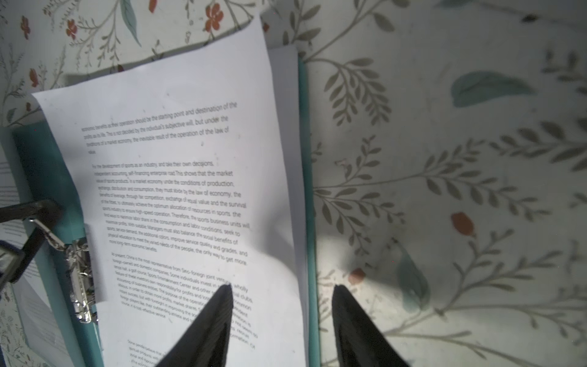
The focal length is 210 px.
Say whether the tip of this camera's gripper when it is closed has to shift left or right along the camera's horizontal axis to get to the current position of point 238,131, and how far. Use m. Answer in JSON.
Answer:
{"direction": "left", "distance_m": 0.023}

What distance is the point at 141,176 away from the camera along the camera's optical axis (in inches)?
5.83

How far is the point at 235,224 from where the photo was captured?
12.3cm

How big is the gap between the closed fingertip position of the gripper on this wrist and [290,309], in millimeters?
32

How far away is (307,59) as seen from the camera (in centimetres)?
9.4

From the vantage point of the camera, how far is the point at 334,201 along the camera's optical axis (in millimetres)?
100

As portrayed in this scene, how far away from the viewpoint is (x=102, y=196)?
173 mm

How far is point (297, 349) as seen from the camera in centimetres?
12.1

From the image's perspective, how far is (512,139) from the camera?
0.240 ft

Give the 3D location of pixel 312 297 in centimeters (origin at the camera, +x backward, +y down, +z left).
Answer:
(-11.2, 6.1, -1.6)

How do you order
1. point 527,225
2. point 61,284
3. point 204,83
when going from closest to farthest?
1. point 527,225
2. point 204,83
3. point 61,284

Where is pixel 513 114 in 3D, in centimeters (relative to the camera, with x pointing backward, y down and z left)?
(-7.2, -2.1, -8.1)

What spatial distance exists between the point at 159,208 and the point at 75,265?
0.11 meters

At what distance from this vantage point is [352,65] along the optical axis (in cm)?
8.7

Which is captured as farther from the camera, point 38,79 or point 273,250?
point 38,79

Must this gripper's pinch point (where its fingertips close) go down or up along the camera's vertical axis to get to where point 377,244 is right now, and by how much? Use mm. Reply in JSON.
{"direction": "up", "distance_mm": 22}

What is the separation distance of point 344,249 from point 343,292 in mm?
20

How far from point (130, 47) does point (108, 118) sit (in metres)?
0.05

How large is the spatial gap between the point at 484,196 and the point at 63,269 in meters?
0.36

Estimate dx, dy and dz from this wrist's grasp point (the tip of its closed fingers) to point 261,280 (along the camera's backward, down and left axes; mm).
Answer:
(-29, 7, 12)

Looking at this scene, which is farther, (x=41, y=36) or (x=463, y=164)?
(x=41, y=36)

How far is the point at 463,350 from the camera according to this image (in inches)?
3.53

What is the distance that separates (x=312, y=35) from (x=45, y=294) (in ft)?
1.38

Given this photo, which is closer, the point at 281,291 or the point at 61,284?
the point at 281,291

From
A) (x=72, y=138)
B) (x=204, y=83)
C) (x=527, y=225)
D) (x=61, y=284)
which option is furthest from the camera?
(x=61, y=284)

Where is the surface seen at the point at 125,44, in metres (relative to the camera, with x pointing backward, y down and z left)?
(-0.139, -0.085, 0.107)

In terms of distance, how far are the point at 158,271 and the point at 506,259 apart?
20.4 cm
